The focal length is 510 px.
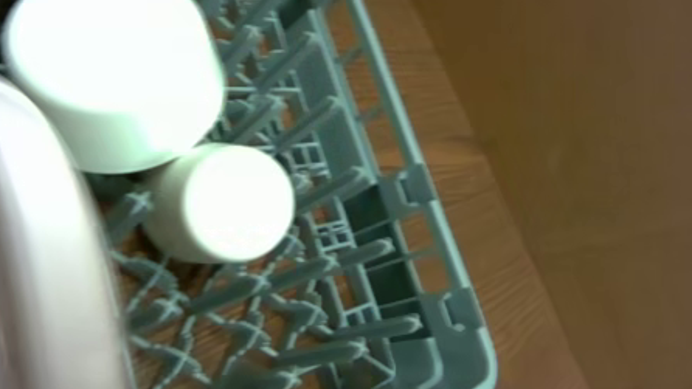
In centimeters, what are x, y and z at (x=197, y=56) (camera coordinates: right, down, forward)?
(-7.8, -7.3, 26.0)

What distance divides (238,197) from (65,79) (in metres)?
0.10

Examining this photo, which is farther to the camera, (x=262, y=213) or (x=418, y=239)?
(x=418, y=239)

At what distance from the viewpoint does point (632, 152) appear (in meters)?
0.56

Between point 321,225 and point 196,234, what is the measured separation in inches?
7.05

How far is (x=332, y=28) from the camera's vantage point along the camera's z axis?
16.45 inches

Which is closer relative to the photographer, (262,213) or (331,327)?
(262,213)

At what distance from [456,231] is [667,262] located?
0.21 meters

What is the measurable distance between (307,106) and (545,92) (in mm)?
311

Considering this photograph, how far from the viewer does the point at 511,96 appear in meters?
0.63

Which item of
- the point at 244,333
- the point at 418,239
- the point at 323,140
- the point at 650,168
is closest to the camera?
the point at 244,333

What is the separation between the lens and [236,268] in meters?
0.34

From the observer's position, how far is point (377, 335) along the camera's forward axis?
13.44 inches

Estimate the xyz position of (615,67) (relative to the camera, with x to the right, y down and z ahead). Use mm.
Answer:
(275, -131, 552)

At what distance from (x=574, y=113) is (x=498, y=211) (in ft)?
0.45

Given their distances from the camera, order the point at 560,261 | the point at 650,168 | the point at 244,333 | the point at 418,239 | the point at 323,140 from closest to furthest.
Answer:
1. the point at 244,333
2. the point at 418,239
3. the point at 323,140
4. the point at 650,168
5. the point at 560,261

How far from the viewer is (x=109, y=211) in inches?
11.06

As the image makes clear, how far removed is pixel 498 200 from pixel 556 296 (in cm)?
13.5

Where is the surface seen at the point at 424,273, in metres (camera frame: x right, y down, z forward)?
(0.057, 0.058, 0.379)

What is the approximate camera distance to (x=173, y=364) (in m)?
0.29

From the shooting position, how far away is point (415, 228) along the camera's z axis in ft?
1.25

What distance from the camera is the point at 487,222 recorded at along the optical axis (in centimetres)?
60.8
